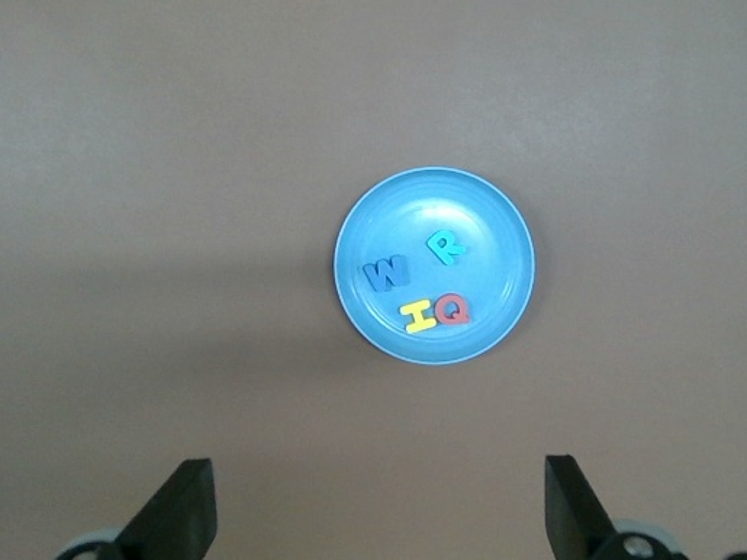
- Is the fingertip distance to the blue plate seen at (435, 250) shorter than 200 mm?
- No.
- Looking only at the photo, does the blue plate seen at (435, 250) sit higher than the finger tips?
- Yes.
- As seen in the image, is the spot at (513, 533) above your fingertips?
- No.
